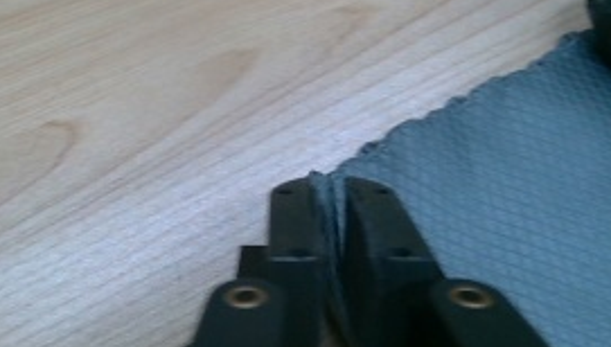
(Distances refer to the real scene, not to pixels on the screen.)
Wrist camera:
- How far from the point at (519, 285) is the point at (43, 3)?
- It's about 5.6 inches.
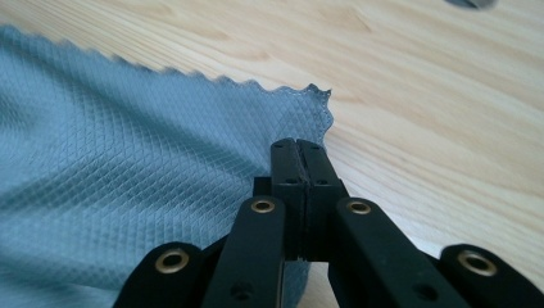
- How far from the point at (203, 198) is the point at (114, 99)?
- It's about 3.0 inches.
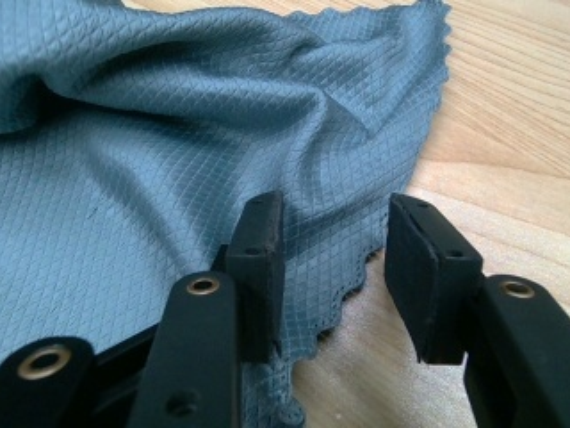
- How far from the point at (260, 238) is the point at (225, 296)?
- It's about 0.6 inches.
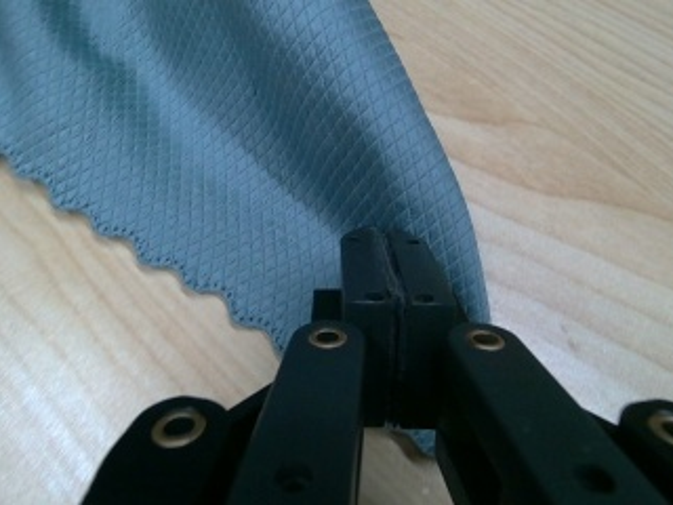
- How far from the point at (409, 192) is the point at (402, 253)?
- It's about 0.5 inches.
